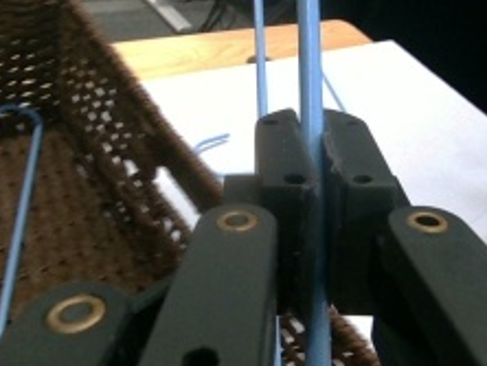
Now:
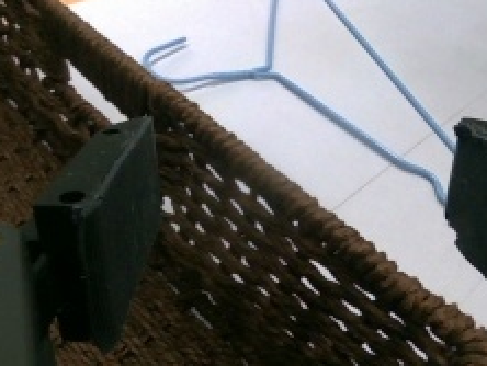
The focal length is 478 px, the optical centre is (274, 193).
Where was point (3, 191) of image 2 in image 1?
[73, 255]
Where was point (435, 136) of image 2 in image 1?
hidden
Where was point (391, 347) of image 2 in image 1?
out of view
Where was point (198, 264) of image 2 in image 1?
hidden
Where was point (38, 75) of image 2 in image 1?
[127, 168]
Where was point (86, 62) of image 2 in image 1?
[188, 182]
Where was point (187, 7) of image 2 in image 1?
[231, 103]
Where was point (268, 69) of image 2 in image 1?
hidden
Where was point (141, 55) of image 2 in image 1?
[190, 143]
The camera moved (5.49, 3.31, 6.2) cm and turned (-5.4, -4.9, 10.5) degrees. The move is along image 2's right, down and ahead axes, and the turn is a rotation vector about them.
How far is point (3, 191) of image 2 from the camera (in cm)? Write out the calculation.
Match in image 1: (73, 255)
Lens distortion: small
Corrected for the turn = (73, 255) rotated by (5.4, 4.9, -10.5) degrees = (131, 239)
Shift in x = 131 − 3 = 128 px
Pixels from centre = 131 − 274 = -143 px
Depth = (focal length × move right − pixels from centre × move ahead) / shift = (478 × 5.49 − (-143) × 6.2) / 128 = (2624.22 − (-886.6)) / 128 = 3510.82 / 128 = 27.4 cm
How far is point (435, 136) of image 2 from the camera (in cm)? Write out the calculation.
Match in image 1: hidden, so can't triangulate
Depth ≈ 35.9 cm
